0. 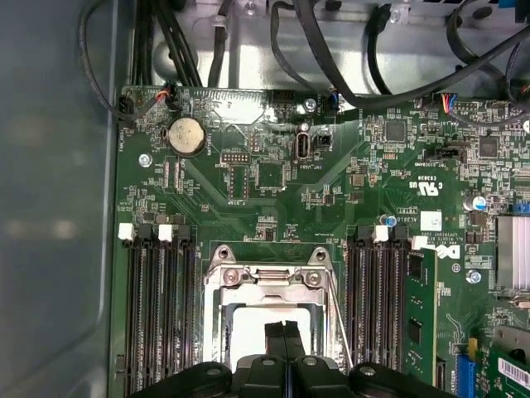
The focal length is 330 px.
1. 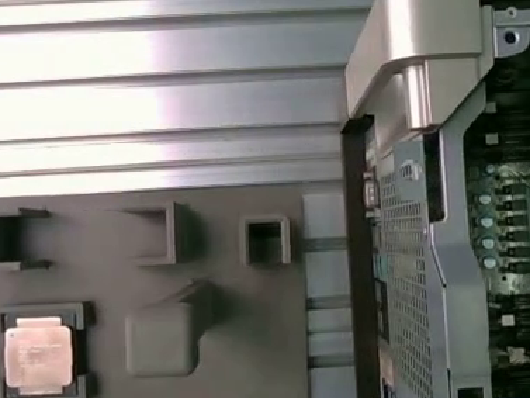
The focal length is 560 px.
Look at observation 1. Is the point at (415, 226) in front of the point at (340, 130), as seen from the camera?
yes

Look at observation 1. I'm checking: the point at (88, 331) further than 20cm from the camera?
yes

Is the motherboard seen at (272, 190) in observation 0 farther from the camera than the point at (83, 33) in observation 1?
no

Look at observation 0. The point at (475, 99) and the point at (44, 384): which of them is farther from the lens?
the point at (475, 99)

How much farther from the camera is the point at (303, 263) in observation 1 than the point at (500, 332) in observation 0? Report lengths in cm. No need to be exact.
21cm

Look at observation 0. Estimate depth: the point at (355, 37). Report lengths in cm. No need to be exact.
21cm

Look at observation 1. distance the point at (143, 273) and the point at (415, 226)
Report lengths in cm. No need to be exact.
20cm

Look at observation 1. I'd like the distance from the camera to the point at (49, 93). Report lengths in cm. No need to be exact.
39cm

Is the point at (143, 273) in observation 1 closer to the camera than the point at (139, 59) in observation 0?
no

